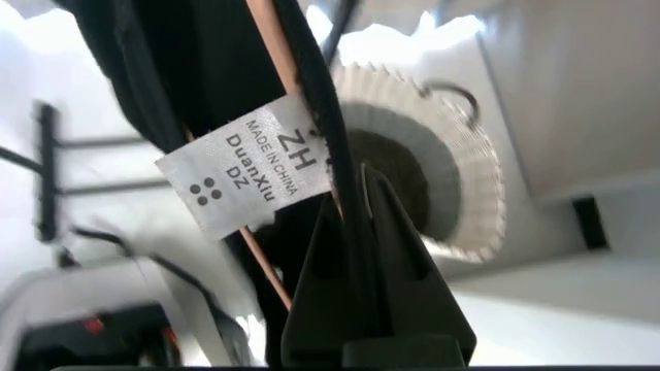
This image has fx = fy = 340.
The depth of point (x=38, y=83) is 38 inches.
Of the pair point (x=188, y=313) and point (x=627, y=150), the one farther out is point (x=627, y=150).
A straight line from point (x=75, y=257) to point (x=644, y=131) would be 65 inches long.
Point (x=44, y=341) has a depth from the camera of 27 inches.
